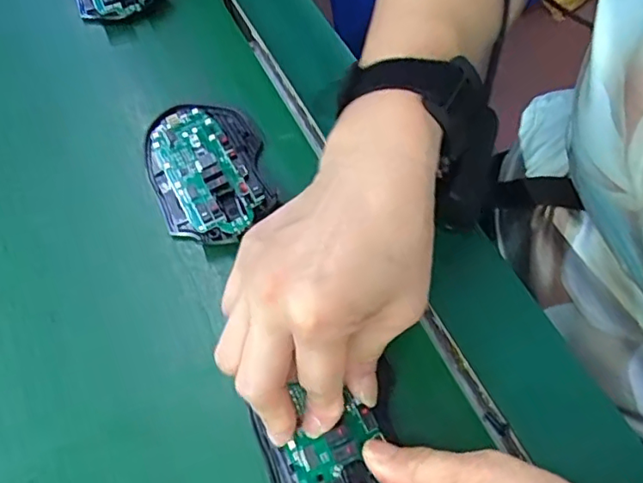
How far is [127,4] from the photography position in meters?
0.434

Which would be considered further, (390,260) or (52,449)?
(52,449)

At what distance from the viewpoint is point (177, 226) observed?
33.8 cm

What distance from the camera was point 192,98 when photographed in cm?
109.9

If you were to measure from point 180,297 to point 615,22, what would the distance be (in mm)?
252

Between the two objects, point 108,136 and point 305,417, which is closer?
point 305,417

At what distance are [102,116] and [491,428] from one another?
0.988 metres

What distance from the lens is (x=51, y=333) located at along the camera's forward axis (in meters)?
0.312

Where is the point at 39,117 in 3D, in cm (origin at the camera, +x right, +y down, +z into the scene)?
(-51.9, -22.9, 102.1)

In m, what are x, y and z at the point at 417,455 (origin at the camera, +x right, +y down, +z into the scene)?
(0.041, 0.091, 0.240)

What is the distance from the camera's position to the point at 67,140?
106.8 cm

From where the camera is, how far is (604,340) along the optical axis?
0.369m

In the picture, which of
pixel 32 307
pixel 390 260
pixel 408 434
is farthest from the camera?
pixel 32 307

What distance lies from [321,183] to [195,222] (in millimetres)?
113

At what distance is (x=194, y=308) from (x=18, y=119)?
2.819 ft

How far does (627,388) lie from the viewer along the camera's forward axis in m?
0.356

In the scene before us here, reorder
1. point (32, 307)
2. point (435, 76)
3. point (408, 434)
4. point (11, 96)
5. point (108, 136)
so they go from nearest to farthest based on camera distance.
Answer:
point (435, 76) → point (408, 434) → point (32, 307) → point (11, 96) → point (108, 136)

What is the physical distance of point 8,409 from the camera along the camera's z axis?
29.5 centimetres

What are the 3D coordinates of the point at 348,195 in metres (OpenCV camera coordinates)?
(0.011, -0.019, 0.237)

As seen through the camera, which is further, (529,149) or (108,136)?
(108,136)

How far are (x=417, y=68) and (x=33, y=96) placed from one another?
0.932 meters

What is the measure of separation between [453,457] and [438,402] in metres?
0.059

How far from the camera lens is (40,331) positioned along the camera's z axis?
315 mm
